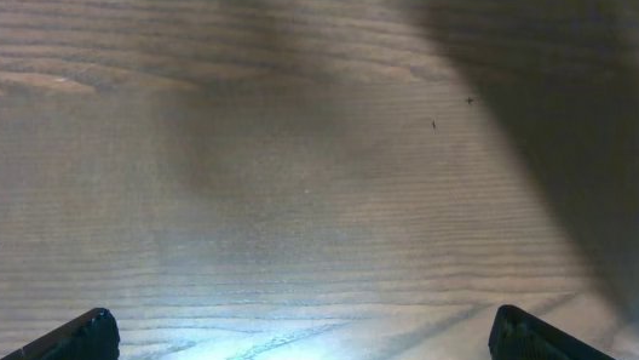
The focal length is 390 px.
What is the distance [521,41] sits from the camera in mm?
349

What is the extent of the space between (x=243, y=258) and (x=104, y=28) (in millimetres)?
199

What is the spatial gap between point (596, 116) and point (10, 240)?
472 mm

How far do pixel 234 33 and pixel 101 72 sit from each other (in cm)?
10.2

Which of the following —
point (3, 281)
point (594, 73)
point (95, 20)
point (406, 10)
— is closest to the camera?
point (3, 281)

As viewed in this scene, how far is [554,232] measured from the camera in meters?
0.333

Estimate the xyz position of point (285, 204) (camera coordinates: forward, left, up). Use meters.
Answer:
(0.293, 0.026, -0.018)

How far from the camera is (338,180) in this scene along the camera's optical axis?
0.993 feet

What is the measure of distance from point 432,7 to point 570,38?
0.130 m

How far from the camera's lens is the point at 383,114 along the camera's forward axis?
31.6cm

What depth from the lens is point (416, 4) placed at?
334 millimetres

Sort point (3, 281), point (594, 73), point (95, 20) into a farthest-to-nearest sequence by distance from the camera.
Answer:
point (594, 73) → point (95, 20) → point (3, 281)

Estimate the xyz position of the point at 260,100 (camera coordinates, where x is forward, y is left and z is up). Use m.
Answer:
(0.299, 0.045, 0.061)

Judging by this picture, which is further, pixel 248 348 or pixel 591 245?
pixel 591 245

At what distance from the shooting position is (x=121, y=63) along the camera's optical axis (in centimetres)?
28.2

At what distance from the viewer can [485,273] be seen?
31.6 centimetres

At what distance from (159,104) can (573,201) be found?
1.126ft

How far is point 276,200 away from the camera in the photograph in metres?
0.292

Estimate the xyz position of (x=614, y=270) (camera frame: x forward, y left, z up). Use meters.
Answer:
(0.339, -0.246, -0.076)

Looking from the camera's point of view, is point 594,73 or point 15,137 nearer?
point 15,137

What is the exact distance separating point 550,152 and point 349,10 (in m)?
0.205

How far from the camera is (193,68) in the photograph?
0.292 meters

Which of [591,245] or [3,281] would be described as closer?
[3,281]
